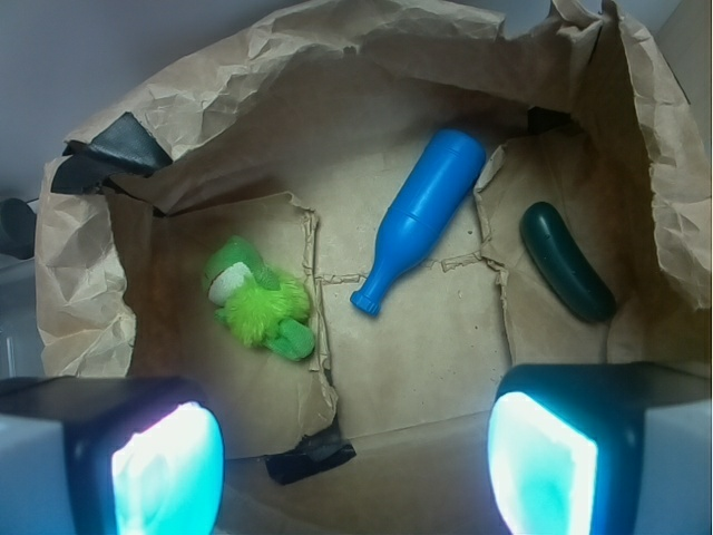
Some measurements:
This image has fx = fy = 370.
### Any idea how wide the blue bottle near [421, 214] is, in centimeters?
about 3 centimeters

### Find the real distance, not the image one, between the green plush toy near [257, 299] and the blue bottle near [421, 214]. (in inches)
about 4 inches

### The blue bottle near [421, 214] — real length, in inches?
about 4 inches

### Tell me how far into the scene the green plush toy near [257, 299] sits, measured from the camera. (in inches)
about 7 inches

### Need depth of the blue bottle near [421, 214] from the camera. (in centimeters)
about 19 centimeters

